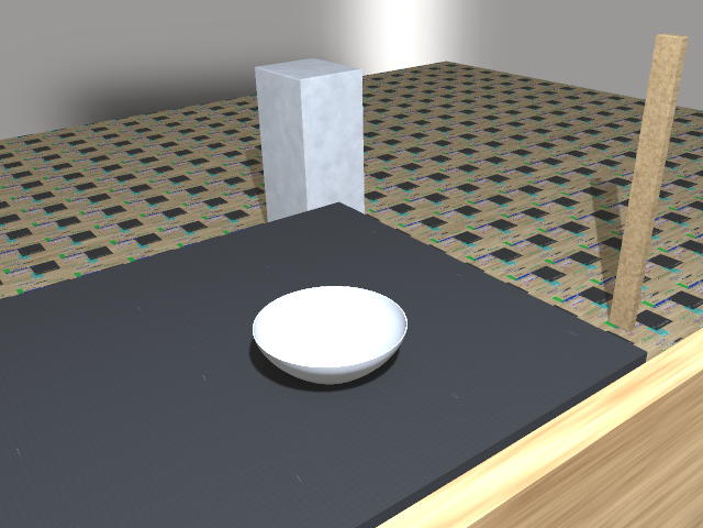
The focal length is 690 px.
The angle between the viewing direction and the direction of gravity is 63°.
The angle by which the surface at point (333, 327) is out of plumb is 51°.
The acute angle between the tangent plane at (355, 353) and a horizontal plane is 0°.
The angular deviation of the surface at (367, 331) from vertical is 48°.
